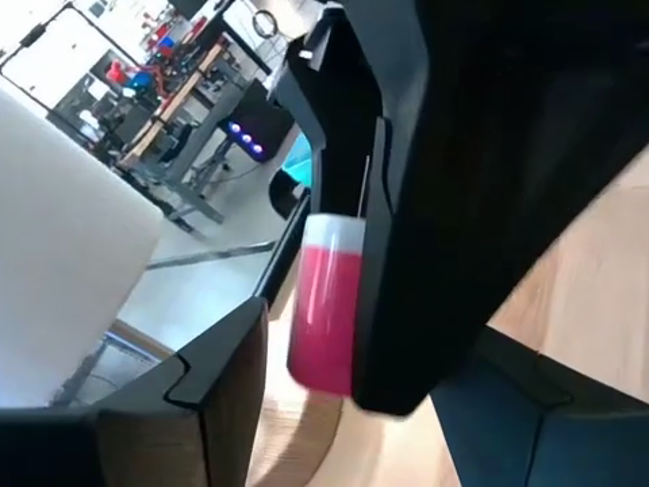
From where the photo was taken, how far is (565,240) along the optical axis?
10.28 inches

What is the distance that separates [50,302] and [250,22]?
337.2cm

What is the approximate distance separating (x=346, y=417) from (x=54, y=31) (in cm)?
355.2

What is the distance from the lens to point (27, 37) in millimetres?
2816

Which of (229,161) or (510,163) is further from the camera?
(229,161)

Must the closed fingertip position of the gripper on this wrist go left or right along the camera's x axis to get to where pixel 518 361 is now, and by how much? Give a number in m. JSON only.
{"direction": "right", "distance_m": 0.025}

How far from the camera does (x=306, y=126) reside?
115 mm

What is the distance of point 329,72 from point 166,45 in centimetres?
352.2

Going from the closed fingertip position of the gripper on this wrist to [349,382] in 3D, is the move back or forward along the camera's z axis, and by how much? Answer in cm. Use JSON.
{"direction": "back", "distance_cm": 3.2}

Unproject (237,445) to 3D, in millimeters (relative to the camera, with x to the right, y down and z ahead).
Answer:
(-15, 34, 72)

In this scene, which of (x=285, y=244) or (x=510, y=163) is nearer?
(x=510, y=163)

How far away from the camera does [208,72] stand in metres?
3.084

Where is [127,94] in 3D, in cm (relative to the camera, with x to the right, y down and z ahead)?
(-137.7, -104.5, 300.5)

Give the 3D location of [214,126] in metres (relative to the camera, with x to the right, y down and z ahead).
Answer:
(-0.771, -0.816, 3.031)

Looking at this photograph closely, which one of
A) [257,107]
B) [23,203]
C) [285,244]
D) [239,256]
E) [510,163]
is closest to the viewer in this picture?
[510,163]

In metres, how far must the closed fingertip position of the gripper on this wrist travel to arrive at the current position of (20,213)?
0.169

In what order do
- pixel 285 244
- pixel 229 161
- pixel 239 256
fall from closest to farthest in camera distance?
pixel 285 244 → pixel 239 256 → pixel 229 161

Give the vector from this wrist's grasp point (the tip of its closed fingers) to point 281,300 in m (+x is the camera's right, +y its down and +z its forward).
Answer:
(-0.050, 0.039, 0.337)

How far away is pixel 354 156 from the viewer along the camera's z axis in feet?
0.361

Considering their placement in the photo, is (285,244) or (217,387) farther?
(285,244)

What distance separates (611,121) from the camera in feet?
0.203

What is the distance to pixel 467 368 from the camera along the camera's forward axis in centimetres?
8.2

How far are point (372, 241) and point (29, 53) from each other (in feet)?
11.900

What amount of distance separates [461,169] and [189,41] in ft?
11.335

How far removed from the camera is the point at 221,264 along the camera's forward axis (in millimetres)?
2726

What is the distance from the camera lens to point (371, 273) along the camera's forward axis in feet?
0.221
